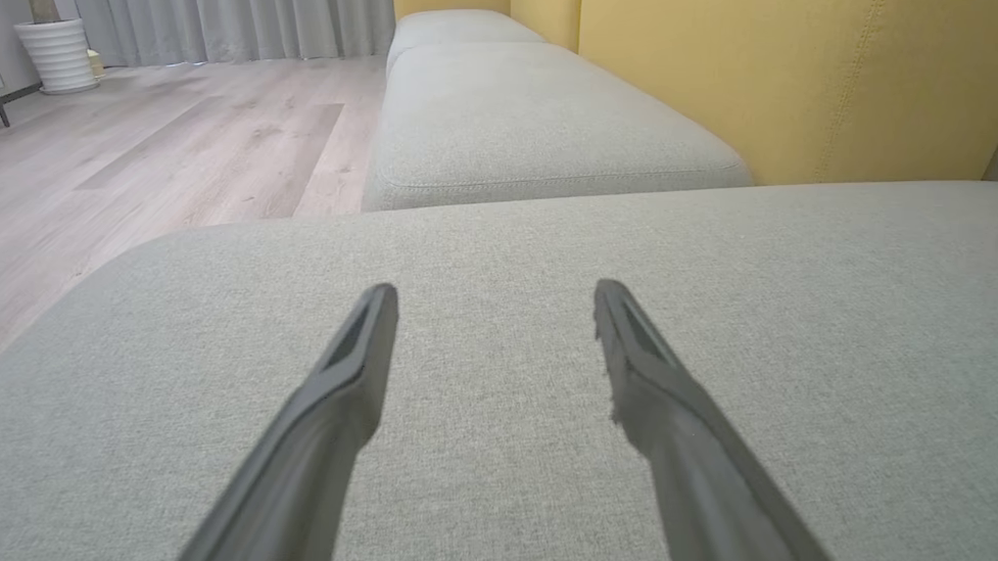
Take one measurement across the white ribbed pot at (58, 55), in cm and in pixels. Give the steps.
Physical span ≈ 28.2 cm
Edges: (33, 62), (87, 47)
Span in the image = √((87 - 33)² + (62 - 47)²) = 56 px
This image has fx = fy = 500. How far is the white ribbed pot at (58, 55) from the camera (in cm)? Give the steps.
Depth = focal length × physical span / span in the image = 500 × 28.2 / 56 = 251.8 cm
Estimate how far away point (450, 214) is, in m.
0.49
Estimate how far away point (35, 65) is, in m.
2.68
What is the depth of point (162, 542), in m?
0.21
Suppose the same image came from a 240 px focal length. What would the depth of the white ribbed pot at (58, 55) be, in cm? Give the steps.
Depth = focal length × physical span / span in the image = 240 × 28.2 / 56 = 120.9 cm
